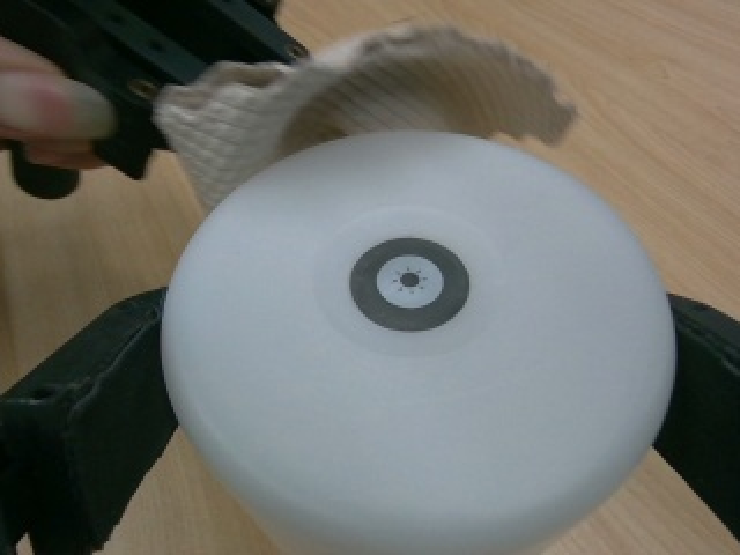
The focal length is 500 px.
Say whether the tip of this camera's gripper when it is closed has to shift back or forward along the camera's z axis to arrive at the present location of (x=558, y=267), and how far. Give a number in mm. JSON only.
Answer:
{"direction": "back", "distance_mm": 38}

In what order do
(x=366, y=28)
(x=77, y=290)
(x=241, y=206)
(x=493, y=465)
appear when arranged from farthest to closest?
(x=366, y=28)
(x=77, y=290)
(x=241, y=206)
(x=493, y=465)

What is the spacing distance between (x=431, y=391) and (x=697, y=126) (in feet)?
1.024

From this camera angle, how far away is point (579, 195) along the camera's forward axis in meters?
0.083

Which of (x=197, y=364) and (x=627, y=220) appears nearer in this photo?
(x=197, y=364)

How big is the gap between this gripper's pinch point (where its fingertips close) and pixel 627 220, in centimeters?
18.7

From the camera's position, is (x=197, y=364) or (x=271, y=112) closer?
(x=197, y=364)

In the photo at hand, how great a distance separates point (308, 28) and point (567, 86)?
200 mm

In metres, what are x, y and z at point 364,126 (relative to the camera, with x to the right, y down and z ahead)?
(-0.001, -0.034, 0.112)

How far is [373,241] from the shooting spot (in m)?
0.078

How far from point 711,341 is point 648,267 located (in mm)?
13

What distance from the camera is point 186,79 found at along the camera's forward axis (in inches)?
4.48

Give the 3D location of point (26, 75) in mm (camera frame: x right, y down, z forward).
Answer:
(-73, -43, 104)

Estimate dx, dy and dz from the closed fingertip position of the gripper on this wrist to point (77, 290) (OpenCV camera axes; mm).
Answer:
(-148, 0, 127)

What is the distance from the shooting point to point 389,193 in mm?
83

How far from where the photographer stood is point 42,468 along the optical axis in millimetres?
59

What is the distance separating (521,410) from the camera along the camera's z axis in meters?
0.063

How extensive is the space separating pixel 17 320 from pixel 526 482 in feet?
0.826

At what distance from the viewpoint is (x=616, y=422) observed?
0.205 feet

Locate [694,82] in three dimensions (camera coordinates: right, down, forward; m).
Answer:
(0.207, -0.125, 0.322)

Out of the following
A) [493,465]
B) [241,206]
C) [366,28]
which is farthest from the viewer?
[366,28]

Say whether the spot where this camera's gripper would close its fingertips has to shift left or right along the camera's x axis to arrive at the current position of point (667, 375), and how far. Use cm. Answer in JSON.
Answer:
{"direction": "right", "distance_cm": 3.3}

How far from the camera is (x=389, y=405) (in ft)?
0.207

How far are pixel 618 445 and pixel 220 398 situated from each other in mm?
50

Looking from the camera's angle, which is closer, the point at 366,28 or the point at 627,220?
the point at 627,220

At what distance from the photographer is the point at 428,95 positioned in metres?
0.112

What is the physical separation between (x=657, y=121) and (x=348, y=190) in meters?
0.288
